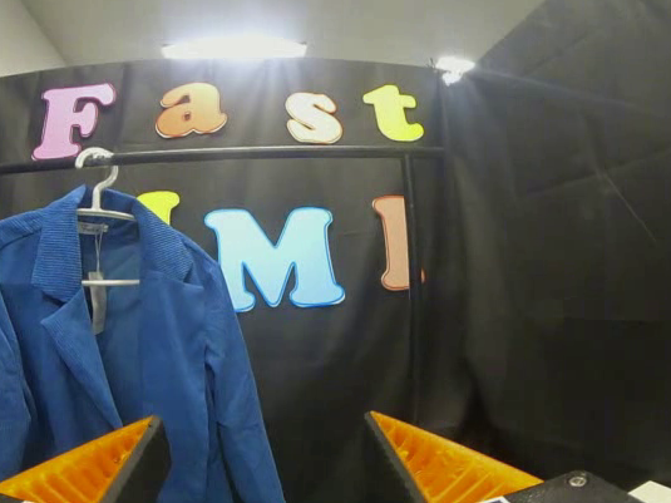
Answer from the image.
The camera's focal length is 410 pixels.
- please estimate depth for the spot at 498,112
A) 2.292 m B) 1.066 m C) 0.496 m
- B
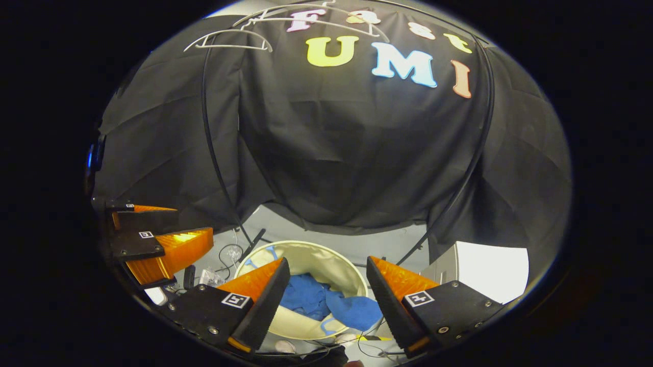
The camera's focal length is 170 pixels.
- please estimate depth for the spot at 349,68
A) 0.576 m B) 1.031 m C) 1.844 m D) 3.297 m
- A
